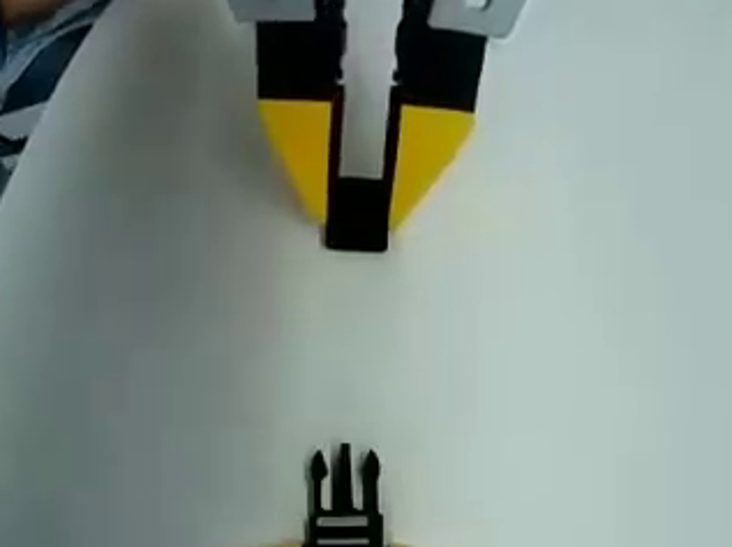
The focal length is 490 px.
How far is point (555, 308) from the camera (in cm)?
15.2
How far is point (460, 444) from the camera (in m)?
0.137
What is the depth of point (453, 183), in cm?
16.9
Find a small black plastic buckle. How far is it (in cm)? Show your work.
Pixel: (342, 531)
Edge pixels: (310, 503), (377, 503)
Span in the image = 377 - 310 = 67 px
Real span ≈ 1.8 cm
Distance = focal length · real span / span in the image = 490 · 1.8 / 67 = 13.2 cm
